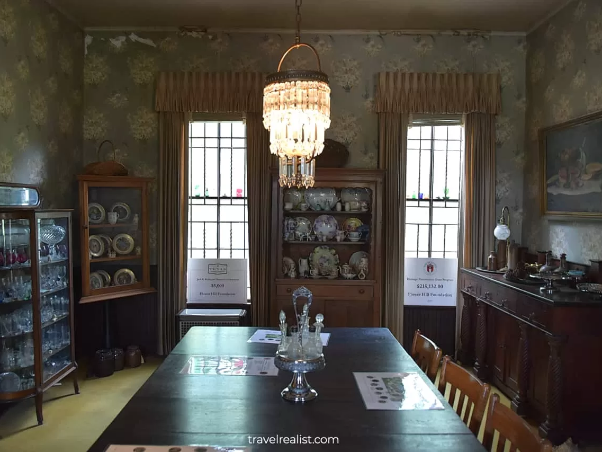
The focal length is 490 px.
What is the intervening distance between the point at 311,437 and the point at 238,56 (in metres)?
4.08

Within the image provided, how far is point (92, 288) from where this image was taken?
4488 mm

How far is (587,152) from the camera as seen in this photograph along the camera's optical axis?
3799 mm

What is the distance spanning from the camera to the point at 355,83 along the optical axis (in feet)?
16.2

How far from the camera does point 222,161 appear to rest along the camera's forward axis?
5082 mm

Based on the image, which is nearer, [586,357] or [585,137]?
[586,357]

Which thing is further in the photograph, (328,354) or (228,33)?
(228,33)

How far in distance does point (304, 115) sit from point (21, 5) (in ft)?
9.61

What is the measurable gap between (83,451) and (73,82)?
3.35m

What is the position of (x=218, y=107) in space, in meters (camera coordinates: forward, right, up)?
(4.84, -0.82, 1.18)

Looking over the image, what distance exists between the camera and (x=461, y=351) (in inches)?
188

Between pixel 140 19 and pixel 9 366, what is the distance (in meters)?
3.27

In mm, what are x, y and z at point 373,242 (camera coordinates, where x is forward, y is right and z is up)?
(4667, 689, -162)

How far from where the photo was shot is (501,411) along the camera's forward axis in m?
1.73

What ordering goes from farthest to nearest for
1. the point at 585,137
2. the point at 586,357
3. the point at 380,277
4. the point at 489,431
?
the point at 380,277, the point at 585,137, the point at 586,357, the point at 489,431

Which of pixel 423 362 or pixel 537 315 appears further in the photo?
pixel 537 315

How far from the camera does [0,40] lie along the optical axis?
3.56 m

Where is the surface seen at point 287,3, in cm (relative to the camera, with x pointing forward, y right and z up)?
(425, -12, 194)

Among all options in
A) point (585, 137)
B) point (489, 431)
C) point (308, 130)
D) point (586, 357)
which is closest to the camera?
point (489, 431)

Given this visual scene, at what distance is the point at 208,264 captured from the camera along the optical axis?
16.6 feet

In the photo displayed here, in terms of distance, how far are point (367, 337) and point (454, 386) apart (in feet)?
2.71

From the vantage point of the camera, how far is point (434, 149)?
5080 mm

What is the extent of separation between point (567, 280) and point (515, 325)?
1.70 ft
